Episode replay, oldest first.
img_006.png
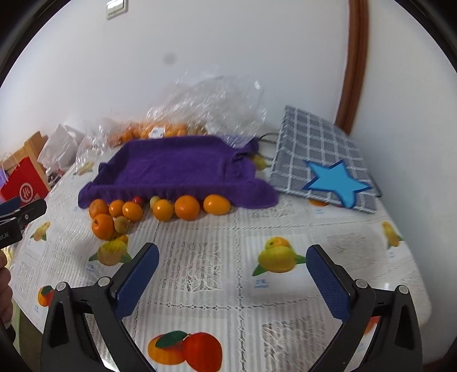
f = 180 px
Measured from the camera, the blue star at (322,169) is 350mm away.
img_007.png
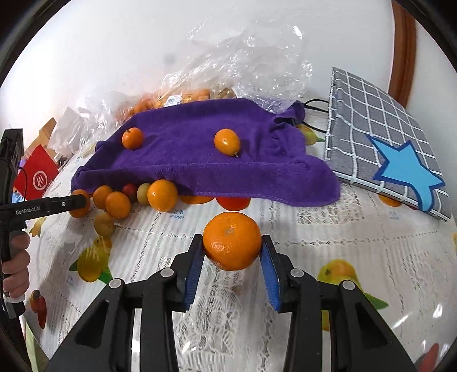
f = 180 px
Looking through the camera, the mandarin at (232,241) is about 98mm away.
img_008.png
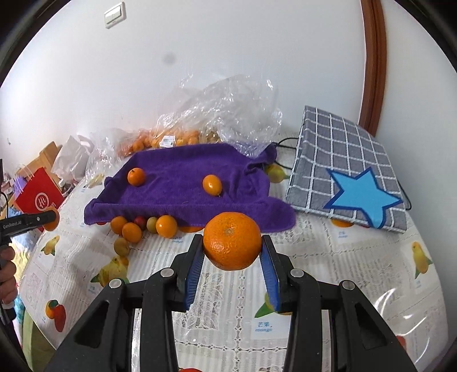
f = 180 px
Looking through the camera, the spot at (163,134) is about 495mm away.
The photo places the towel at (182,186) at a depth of 336mm.
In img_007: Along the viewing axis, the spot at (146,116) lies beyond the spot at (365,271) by 218mm.
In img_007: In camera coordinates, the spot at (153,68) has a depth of 393mm.
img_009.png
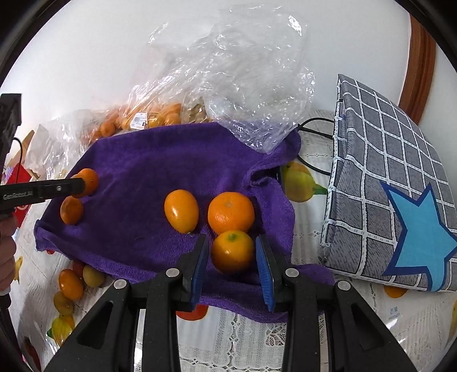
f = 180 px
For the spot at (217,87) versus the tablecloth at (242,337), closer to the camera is the tablecloth at (242,337).
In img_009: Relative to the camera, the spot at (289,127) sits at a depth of 170mm.
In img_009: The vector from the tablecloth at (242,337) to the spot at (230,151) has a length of 203mm.
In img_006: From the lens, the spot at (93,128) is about 418mm away.
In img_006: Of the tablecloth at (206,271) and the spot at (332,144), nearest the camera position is the tablecloth at (206,271).
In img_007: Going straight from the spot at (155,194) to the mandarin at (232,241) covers 105mm.
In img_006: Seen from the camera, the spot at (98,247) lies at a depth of 212mm.
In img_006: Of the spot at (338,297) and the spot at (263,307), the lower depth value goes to the spot at (338,297).
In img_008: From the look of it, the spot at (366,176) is 273mm from the camera.
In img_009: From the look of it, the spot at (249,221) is 138mm from the camera.
